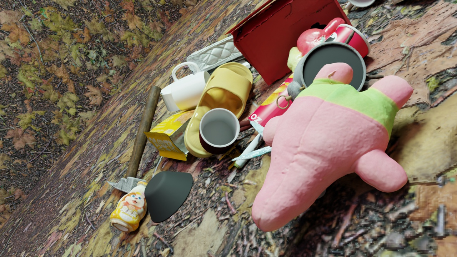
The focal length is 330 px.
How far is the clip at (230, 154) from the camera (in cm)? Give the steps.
Edges: (219, 160), (240, 140)
Physical size across the line of sight ≈ 5.3 cm
Size in pixels = sqrt((240 - 219)^2 + (160 - 140)^2) = 29 px
Depth = focal length * physical size / size in pixels = 330 * 5.3 / 29 = 60.3 cm
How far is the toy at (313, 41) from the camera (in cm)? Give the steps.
Edges: (287, 66), (339, 17)
Physical size across the line of sight ≈ 13.6 cm
Size in pixels = sqrt((339 - 287)^2 + (66 - 17)^2) = 71 px
Depth = focal length * physical size / size in pixels = 330 * 13.6 / 71 = 63.2 cm
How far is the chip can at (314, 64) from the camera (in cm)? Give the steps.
Edges: (248, 119), (371, 76)
Physical size across the line of sight ≈ 21.8 cm
Size in pixels = sqrt((371 - 248)^2 + (119 - 76)^2) = 130 px
Depth = focal length * physical size / size in pixels = 330 * 21.8 / 130 = 55.3 cm
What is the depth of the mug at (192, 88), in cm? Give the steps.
Edges: (188, 61), (188, 109)
Physical size across the line of sight ≈ 11.9 cm
Size in pixels = 109 - 61 = 48 px
Depth = focal length * physical size / size in pixels = 330 * 11.9 / 48 = 81.8 cm
